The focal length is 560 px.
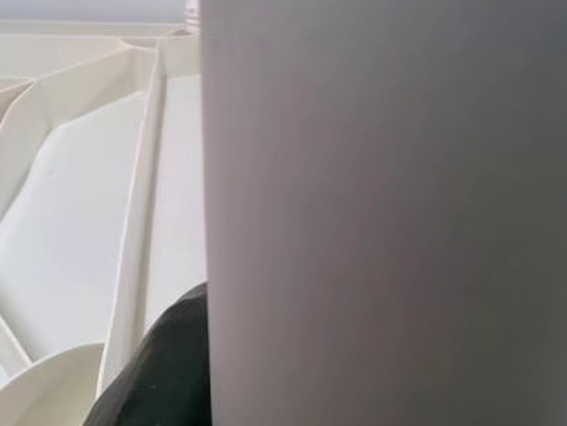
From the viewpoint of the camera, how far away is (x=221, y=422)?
5.8 centimetres

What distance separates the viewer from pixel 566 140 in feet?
0.165

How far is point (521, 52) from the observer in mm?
47

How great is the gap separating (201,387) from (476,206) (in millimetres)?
34

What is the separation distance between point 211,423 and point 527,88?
45 mm

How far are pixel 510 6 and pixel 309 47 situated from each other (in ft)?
0.057

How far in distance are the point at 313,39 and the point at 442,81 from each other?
1.2 cm

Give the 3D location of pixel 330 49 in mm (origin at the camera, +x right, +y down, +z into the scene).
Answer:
(4, -15, 52)

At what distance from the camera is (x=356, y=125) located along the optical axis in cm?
5.3

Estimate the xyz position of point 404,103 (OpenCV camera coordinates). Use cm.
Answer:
(1.1, -1.0, 5.1)

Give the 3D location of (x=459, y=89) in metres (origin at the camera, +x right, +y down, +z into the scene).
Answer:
(0.016, -0.011, 0.050)

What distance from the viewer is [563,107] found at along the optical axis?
49 mm

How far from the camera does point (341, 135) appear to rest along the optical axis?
0.177 ft

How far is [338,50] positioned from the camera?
51 millimetres

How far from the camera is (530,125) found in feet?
0.163

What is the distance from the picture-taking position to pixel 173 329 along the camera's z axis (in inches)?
2.56
